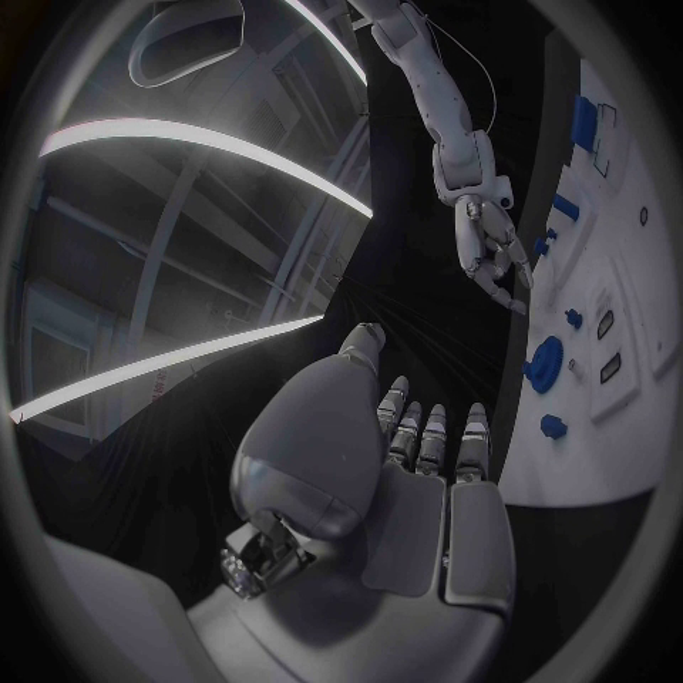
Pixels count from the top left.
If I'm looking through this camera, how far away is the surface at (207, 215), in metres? 1.615 metres, roughly.
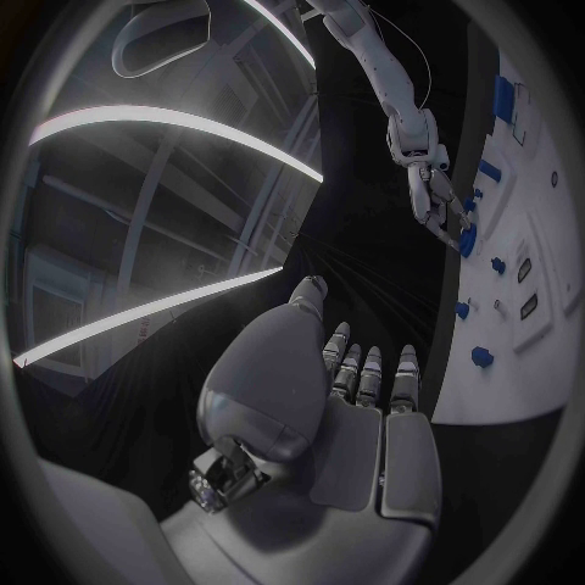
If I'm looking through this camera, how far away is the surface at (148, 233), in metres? 1.580 metres, roughly.
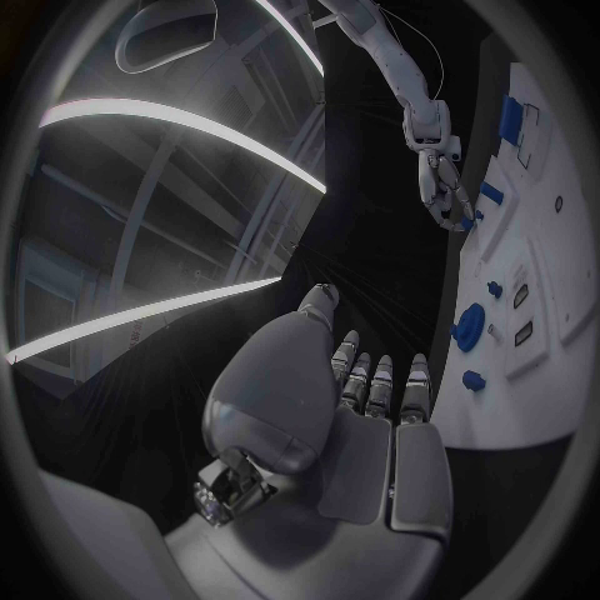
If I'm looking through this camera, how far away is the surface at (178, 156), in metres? 1.458 metres, roughly.
